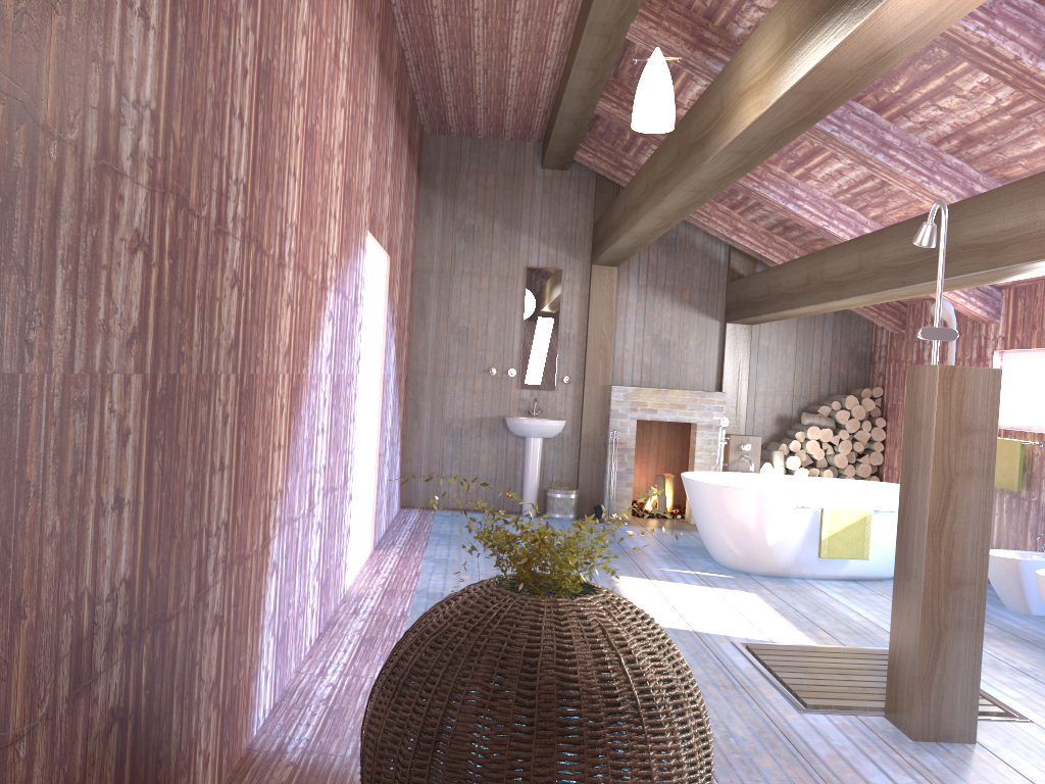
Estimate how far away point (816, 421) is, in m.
8.63
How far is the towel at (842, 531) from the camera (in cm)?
630.6
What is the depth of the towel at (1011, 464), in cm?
648.2
